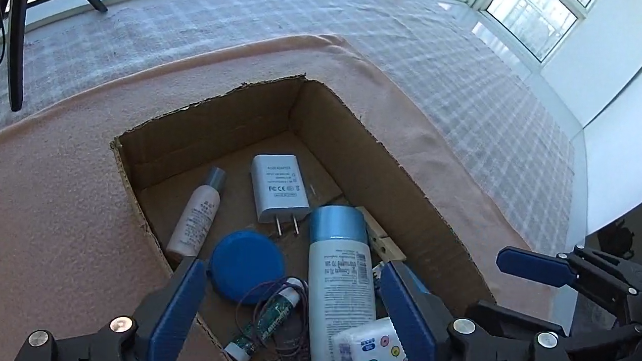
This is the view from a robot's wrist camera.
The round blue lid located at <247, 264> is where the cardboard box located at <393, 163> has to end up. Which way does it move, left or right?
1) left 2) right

1

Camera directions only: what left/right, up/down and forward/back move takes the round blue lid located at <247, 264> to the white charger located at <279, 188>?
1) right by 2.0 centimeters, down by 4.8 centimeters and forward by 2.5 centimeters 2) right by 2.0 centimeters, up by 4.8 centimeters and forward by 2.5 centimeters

2

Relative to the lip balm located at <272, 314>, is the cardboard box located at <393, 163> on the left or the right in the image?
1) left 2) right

2

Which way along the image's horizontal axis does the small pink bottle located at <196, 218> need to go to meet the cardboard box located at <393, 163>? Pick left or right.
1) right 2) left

1

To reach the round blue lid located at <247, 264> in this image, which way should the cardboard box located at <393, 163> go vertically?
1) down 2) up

1

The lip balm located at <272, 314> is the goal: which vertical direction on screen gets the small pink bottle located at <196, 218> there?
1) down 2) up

1

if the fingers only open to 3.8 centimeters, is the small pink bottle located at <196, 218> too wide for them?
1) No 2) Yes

1

